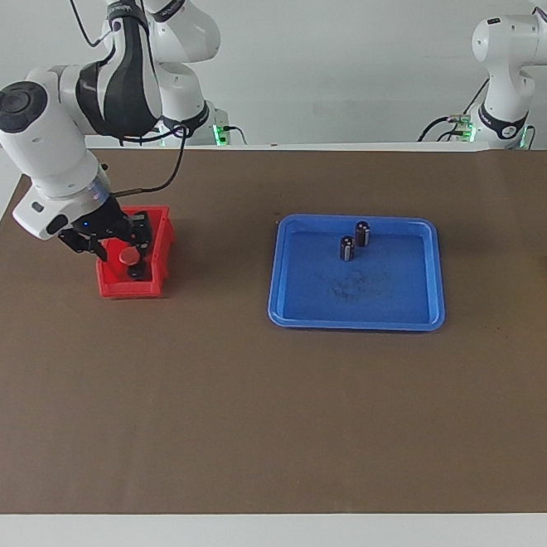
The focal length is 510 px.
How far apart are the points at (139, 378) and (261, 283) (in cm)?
28.0
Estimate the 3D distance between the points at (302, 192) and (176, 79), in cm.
40.3
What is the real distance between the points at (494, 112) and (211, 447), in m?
1.009
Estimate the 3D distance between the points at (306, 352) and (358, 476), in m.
0.231
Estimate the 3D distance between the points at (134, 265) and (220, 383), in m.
0.293
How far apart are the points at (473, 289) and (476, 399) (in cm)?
22.3
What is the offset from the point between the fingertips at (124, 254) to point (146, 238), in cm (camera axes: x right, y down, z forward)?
5.8, -2.8, -5.2
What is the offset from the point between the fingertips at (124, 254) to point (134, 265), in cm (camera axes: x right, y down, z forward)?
-1.8, 2.2, 8.8
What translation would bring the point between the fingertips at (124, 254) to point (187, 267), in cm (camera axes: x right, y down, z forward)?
6.9, 2.7, 13.8
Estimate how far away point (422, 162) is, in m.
1.223
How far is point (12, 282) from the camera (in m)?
1.007
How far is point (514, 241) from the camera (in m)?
1.086
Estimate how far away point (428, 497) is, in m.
0.792
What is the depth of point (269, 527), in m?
0.770
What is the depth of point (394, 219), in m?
1.091
